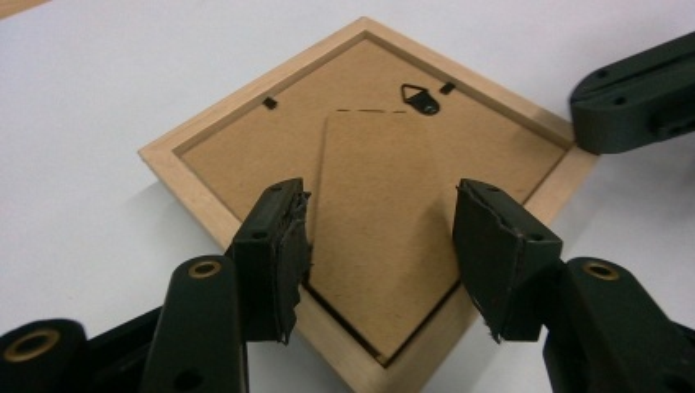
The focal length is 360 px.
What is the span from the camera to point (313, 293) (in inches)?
3.67

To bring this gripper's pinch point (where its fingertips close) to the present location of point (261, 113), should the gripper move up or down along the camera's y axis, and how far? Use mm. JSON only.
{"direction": "up", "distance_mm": 41}

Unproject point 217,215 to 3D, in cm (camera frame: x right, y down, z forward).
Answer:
(-4.1, 0.6, 11.3)

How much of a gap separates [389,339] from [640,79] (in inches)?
4.18

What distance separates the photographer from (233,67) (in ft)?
0.658

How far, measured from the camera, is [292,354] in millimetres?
118

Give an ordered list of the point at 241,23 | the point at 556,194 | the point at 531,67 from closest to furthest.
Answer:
the point at 556,194 → the point at 531,67 → the point at 241,23

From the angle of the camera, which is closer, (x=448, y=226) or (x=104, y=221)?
(x=448, y=226)

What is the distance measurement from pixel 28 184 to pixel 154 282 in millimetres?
85

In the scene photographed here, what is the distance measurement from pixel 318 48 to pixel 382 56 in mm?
29

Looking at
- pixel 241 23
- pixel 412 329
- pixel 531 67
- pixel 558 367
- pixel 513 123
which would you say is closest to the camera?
pixel 558 367

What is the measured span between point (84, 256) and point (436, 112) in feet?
0.491

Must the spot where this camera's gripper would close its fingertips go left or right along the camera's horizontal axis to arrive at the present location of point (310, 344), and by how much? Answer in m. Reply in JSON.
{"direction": "left", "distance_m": 0.019}

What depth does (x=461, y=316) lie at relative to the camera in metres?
0.094

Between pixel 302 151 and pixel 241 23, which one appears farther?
pixel 241 23

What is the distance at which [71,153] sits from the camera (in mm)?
168

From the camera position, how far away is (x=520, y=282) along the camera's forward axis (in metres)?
0.067

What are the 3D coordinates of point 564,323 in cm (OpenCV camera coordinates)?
(3.9, 2.3, 6.3)

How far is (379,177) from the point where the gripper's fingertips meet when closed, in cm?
1.5

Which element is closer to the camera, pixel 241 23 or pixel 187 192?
pixel 187 192

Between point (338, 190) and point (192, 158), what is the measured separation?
0.192ft

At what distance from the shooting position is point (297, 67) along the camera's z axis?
15.1 cm

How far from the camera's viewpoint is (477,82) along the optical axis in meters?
0.144

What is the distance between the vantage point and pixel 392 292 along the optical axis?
9.6 centimetres

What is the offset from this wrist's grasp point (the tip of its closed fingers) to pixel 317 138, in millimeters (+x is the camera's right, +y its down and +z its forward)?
(-21, -30, 21)

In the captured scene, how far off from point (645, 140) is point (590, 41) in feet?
0.426

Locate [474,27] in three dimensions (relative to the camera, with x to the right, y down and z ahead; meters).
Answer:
(0.078, -0.105, 0.218)
